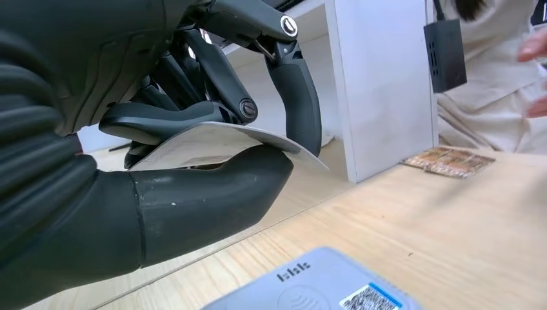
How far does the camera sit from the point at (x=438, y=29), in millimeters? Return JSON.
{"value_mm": 255}
